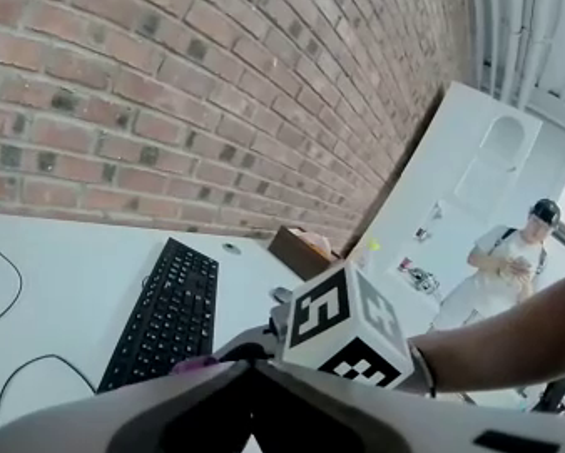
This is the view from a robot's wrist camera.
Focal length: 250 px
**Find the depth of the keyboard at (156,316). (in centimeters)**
Approximately 30.7cm.

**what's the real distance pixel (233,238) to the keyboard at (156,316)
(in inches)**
Approximately 18.3in.

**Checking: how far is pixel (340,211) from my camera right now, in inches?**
Approximately 49.8in.

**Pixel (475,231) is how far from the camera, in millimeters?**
Approximately 1678mm.

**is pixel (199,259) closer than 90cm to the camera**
Yep.

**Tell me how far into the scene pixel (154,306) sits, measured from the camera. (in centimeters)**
Approximately 32.3cm.

